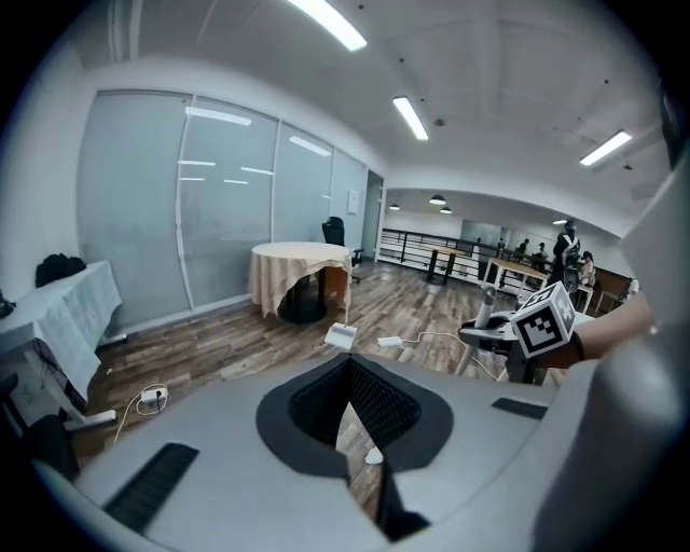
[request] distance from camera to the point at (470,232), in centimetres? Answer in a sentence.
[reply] The point at (470,232) has a depth from the camera of 401.2 centimetres.
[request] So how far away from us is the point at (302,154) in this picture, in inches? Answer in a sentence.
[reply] The range from the camera to the point at (302,154) is 78.5 inches.
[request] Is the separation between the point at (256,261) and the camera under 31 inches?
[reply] No
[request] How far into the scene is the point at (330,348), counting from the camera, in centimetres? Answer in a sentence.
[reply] The estimated depth of the point at (330,348) from the camera is 131.7 centimetres.
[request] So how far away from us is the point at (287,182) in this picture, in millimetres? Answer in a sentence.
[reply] The distance between the lens and the point at (287,182) is 1969 millimetres.
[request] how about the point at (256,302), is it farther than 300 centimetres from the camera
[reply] No
